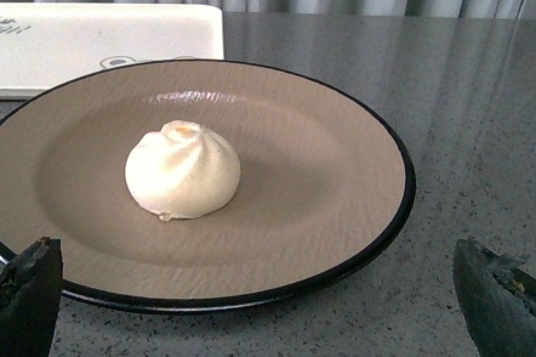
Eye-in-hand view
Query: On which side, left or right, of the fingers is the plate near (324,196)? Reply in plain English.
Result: Pretty sure it's right.
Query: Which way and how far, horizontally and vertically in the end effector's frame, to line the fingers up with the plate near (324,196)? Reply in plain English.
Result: Go 0.051 m to the right and 0.076 m down.
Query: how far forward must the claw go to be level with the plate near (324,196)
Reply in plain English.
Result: Approx. 0.124 m.
